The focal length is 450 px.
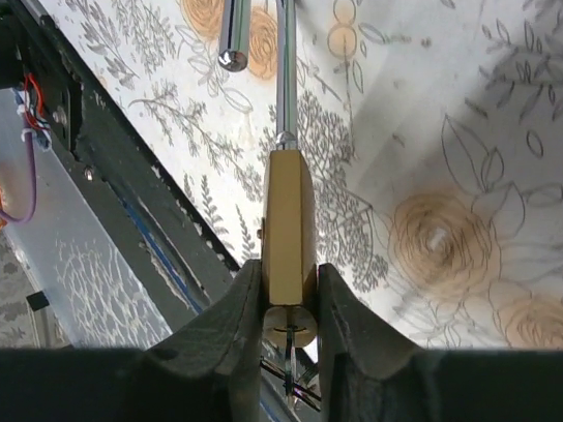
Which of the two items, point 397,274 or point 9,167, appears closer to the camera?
point 397,274

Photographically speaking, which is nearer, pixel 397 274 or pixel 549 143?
pixel 549 143

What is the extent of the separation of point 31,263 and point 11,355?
78.4 centimetres

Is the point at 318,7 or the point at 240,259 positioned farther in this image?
the point at 240,259

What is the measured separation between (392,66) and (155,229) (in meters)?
0.23

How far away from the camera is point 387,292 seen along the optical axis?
0.17 meters

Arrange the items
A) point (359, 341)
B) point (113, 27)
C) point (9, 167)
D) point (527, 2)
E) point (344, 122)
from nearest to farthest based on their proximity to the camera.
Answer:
1. point (359, 341)
2. point (527, 2)
3. point (344, 122)
4. point (113, 27)
5. point (9, 167)

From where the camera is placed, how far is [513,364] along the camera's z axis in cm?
3.3

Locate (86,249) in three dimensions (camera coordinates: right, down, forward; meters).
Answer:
(-0.197, 0.039, 0.456)

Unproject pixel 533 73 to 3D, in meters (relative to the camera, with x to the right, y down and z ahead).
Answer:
(0.065, -0.035, 0.113)

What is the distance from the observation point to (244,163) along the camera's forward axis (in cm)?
21.7

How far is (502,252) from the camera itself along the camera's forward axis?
13.4 cm

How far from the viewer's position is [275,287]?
11.6 cm

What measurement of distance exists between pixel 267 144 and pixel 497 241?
10.5 cm

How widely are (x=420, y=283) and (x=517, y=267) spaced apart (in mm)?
37

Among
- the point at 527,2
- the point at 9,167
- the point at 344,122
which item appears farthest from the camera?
the point at 9,167

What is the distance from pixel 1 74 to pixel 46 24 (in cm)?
6.0

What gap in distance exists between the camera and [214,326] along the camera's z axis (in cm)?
9.0

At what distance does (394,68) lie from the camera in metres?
0.14

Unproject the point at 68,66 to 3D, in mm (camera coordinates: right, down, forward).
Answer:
(-155, -106, 331)

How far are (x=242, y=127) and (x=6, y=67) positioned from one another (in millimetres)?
265

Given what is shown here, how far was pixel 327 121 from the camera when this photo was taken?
0.17 meters

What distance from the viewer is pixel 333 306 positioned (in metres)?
0.10
